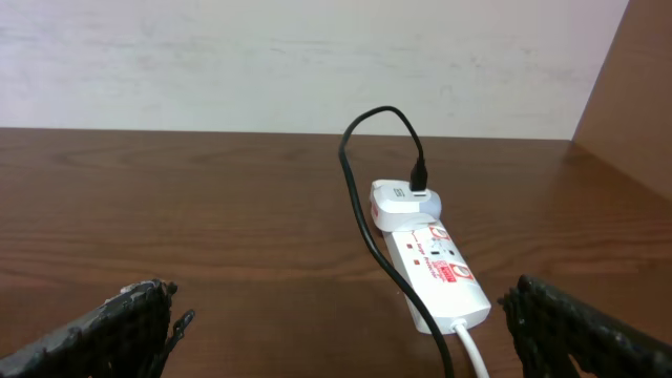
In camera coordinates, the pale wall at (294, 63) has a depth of fifty-five centimetres.
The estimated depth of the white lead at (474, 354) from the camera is twenty-four centimetres.
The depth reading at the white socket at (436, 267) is thirty centimetres.
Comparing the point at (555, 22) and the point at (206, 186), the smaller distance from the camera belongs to the point at (206, 186).
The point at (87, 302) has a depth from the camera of twenty-eight centimetres.
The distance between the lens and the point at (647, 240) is forty centimetres.
